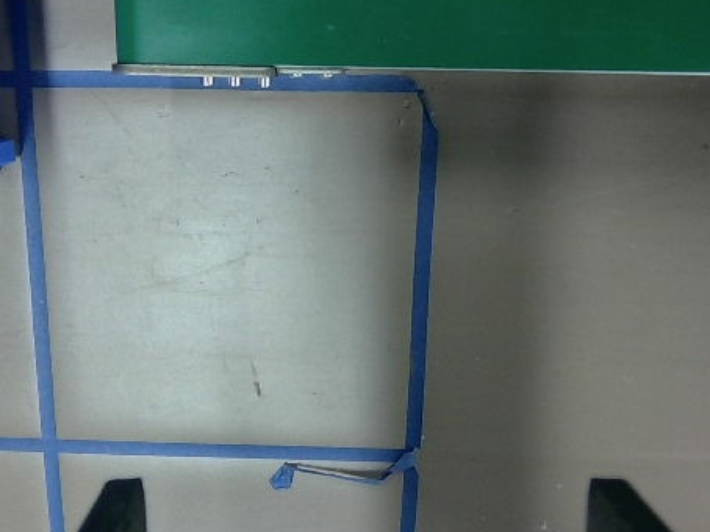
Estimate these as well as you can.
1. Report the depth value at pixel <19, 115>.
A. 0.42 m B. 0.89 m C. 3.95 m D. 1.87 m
A
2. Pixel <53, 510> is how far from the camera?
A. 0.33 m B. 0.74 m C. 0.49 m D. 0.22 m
C
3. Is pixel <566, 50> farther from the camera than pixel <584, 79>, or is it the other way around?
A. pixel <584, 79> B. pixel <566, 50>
A
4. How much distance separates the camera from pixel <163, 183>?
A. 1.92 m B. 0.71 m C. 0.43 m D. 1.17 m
C
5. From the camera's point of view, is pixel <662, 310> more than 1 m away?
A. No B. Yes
A
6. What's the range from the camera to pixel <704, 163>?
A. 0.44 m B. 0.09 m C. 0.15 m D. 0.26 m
A
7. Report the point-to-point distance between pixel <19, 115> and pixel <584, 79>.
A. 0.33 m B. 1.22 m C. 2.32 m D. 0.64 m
A
